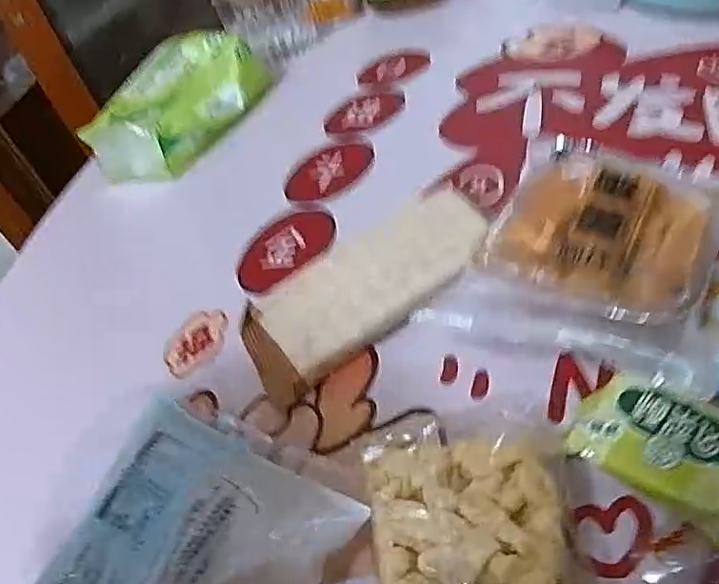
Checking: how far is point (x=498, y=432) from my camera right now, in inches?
around 8.1 inches

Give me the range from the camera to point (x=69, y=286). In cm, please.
around 39.2 centimeters

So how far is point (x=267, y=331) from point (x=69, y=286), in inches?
around 8.6 inches

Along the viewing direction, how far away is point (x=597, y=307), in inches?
around 7.5 inches

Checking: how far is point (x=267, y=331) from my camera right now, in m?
around 0.263 meters

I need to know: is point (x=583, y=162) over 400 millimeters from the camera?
no

